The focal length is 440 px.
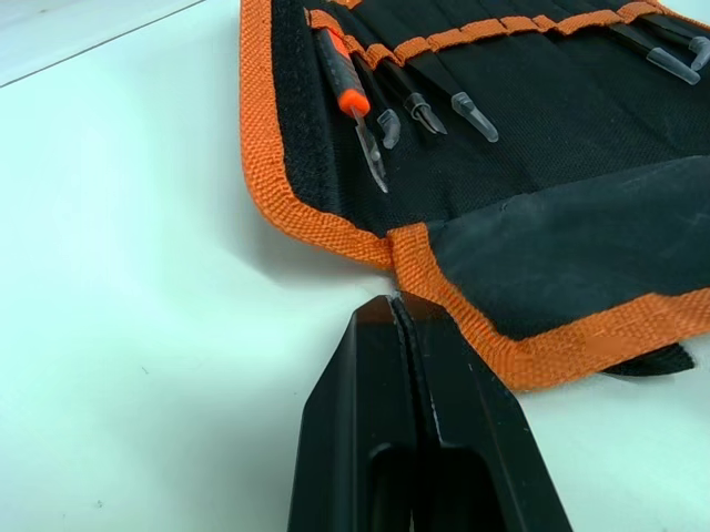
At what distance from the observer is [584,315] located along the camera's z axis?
9.4cm

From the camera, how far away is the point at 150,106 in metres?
0.168

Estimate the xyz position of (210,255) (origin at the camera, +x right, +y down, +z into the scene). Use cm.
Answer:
(-3.9, -0.3, 11.9)

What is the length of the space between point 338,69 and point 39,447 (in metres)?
0.129

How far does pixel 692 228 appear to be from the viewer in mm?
113

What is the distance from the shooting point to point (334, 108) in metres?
0.139

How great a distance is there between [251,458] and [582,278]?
0.084 metres

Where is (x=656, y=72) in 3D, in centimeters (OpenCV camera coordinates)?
(11.8, -7.5, 16.9)

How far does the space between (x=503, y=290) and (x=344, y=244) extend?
0.038 meters

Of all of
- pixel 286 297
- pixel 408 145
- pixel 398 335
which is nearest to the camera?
pixel 398 335

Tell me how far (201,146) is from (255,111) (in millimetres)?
40

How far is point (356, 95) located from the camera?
135mm

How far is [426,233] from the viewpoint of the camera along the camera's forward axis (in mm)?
113

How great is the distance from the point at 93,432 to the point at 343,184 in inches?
3.30

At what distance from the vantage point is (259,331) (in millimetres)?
104

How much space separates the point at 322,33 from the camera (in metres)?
0.154

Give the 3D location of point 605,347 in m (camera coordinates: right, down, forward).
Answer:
(0.052, 0.017, 0.090)

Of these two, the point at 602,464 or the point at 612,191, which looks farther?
the point at 612,191

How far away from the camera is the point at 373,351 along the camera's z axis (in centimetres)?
6.9

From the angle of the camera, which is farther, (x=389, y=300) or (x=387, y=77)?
(x=387, y=77)

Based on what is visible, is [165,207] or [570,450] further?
[165,207]

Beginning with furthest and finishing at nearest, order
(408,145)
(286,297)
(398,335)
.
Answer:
(408,145)
(286,297)
(398,335)
